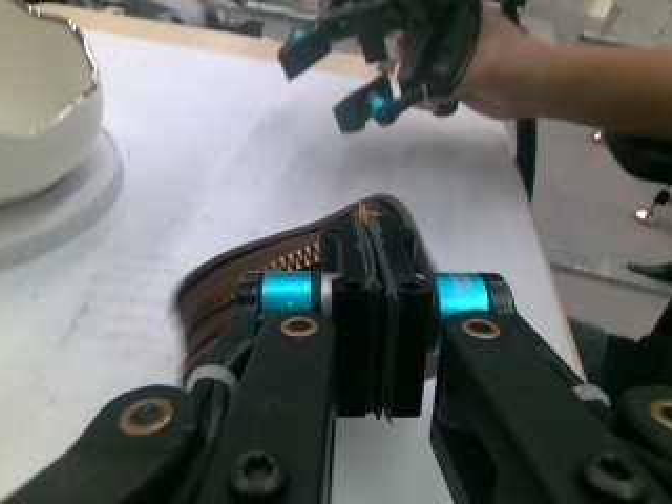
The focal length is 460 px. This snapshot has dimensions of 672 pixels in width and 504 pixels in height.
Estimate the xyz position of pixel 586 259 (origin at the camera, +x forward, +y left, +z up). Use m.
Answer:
(1.337, -0.727, -0.021)

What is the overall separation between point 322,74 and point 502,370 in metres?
0.464

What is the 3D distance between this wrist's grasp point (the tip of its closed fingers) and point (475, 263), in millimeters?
202

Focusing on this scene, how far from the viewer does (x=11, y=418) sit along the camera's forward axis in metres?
0.185

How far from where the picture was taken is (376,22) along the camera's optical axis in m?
0.320

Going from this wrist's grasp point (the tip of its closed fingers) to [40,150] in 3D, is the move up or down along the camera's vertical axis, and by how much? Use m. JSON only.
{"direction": "up", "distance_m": 0.060}

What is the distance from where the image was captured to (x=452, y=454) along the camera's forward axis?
0.078 metres

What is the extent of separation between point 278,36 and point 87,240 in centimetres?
214.8

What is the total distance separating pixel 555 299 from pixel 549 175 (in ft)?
5.055

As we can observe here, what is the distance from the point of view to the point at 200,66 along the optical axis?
0.455 m

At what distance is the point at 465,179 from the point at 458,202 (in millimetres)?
34

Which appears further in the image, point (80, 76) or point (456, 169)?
point (456, 169)

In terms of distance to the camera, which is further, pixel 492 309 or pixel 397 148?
pixel 397 148

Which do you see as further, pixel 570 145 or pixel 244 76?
pixel 570 145

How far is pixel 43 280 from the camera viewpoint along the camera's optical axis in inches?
9.36

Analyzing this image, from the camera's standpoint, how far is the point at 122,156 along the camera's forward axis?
328 mm

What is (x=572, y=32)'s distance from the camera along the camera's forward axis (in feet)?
9.310

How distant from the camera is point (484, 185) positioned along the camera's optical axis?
36.6 centimetres

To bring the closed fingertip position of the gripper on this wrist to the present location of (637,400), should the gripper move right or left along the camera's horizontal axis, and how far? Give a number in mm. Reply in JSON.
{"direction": "right", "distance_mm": 32}

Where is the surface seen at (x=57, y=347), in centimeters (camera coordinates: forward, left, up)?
(21.1, 13.2, -4.5)

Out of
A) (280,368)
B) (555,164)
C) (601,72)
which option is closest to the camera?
(280,368)

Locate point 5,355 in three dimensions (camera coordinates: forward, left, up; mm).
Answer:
(204, 152, -48)

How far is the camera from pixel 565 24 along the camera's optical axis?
2.960 meters

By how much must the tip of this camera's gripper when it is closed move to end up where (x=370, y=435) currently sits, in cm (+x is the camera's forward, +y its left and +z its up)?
(9.0, -0.9, -7.4)

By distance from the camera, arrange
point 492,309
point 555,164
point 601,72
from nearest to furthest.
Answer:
point 492,309 < point 601,72 < point 555,164

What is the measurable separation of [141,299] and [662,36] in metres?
3.000

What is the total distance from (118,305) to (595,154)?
200.4cm
